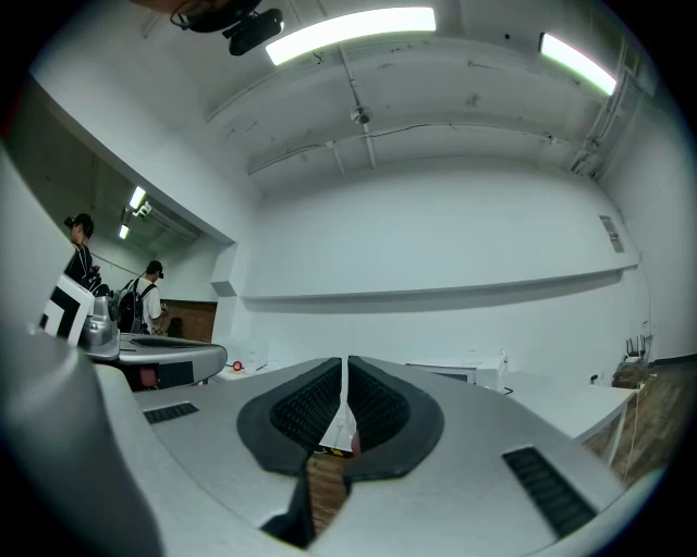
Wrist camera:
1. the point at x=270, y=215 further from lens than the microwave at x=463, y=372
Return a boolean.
True
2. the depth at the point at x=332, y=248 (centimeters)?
155.7cm.
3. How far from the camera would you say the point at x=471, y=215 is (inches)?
50.2in.
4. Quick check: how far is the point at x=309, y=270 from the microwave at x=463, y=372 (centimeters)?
138.2cm.
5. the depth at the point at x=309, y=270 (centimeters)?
154.6cm.
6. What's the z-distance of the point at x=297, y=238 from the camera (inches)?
68.3in.
